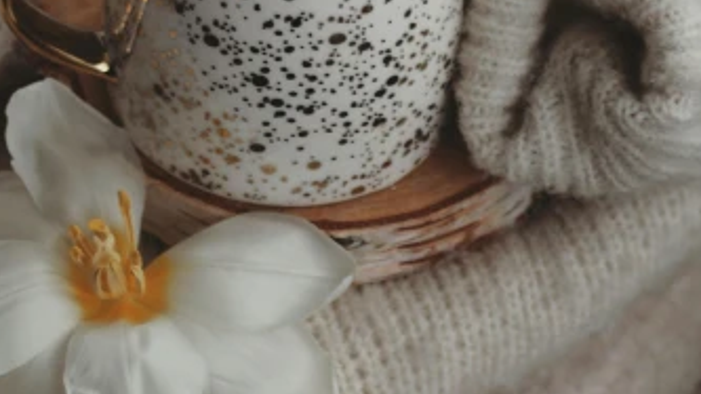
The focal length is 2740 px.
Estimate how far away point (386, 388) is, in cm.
72.0
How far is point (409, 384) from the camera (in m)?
0.722
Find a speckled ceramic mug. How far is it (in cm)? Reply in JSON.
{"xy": [257, 38], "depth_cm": 66.0}
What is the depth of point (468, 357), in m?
0.727
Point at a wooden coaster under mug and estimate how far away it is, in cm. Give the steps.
Pixel: (354, 224)
Opposite edges: (59, 76), (485, 237)
Span in pixels = √((485 - 59)² + (237 - 76)²) = 455 px
Actual span ≈ 11.9 cm
Depth = focal length · actual span / span in pixels = 2740 · 11.9 / 455 = 71.7 cm
